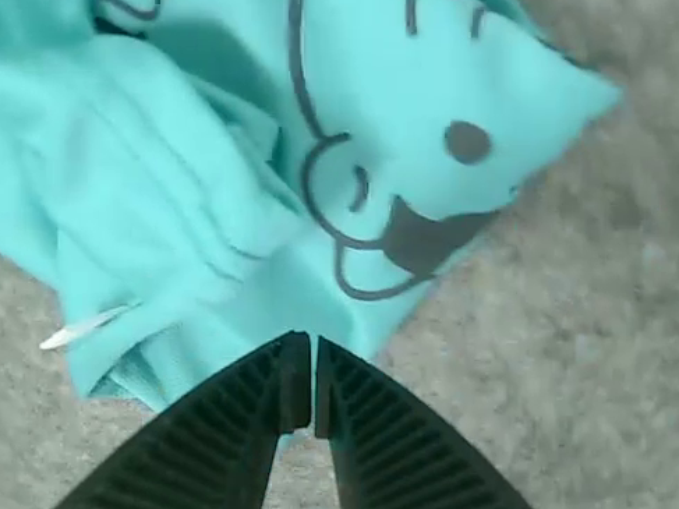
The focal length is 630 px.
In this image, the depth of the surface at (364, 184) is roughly 6.4in.
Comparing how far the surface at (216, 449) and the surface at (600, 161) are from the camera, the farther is the surface at (600, 161).
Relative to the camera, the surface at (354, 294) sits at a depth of 6.8in.
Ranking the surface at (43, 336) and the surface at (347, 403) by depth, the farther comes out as the surface at (43, 336).
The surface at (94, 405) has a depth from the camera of 8.4in.
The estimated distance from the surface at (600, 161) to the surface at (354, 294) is 3.0in.
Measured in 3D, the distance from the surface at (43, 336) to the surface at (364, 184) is 4.5in.
